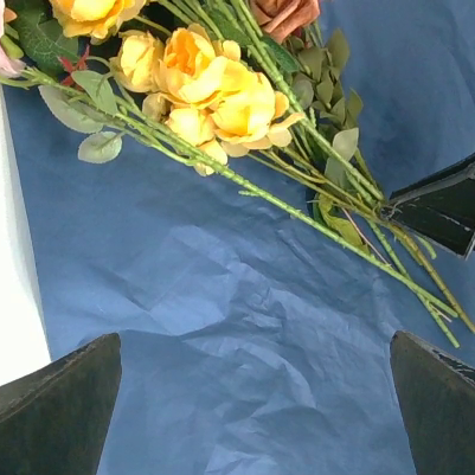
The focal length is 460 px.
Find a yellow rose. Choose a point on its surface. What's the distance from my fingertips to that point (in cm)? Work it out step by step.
Where the fingertips would meet: at (255, 342), depth ≈ 14.9 cm
Yellow rose: at (136, 59), depth ≈ 28.2 cm
Forward = object depth − fingertip depth = 28.2 − 14.9 = 13.3 cm
Right of the fingertips ≈ -7.5 cm
Down from the fingertips ≈ -15.7 cm
Distance = √(forward² + right² + down²) = √(13.3² + (-7.5)² + (-15.7)²) = 21.9 cm
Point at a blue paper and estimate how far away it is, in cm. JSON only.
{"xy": [258, 455], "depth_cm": 33.1}
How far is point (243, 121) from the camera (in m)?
0.289
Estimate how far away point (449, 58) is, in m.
0.474
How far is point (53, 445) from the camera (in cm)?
10.0
